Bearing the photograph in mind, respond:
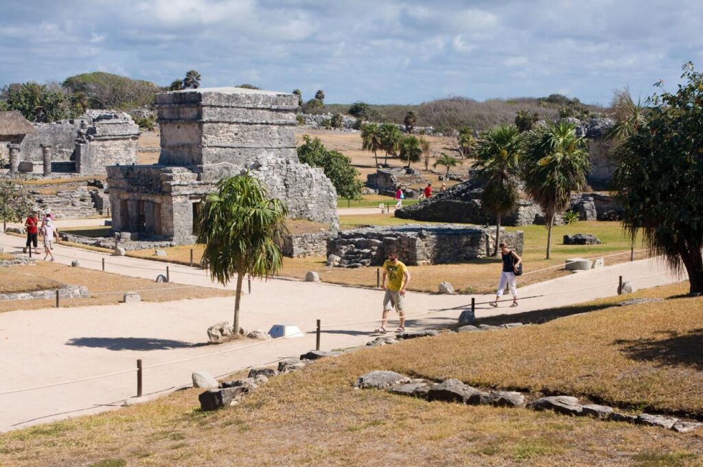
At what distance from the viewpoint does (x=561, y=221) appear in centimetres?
4350

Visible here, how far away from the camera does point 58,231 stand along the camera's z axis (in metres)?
40.7

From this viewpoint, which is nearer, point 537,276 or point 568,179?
point 537,276

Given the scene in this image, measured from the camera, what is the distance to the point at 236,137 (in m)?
42.0

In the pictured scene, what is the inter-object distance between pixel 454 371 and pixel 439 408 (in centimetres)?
131

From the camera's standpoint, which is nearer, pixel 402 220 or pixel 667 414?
pixel 667 414

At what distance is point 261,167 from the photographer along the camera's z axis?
133 ft

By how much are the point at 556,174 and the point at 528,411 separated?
20.7 m

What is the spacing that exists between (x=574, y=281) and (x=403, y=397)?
46.7 ft

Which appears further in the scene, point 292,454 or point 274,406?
point 274,406

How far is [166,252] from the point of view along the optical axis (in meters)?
35.4

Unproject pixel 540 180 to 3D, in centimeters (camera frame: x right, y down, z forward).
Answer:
(658, -183, 3066)

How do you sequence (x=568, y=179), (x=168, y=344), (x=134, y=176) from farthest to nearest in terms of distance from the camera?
(x=134, y=176), (x=568, y=179), (x=168, y=344)

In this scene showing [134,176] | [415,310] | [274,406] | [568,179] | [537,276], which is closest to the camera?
[274,406]

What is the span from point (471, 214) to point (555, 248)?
37.6ft

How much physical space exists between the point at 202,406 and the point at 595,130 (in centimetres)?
4730

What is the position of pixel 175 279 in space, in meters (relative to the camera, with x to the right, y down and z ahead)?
(-5.62, 1.48, 28.12)

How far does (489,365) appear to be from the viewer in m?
12.6

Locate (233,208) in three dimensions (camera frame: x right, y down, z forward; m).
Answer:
(-2.51, -0.53, 18.67)

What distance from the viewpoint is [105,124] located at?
204ft

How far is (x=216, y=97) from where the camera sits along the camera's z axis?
4106 centimetres

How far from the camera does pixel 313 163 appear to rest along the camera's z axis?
5706cm

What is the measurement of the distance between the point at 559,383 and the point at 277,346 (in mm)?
7829
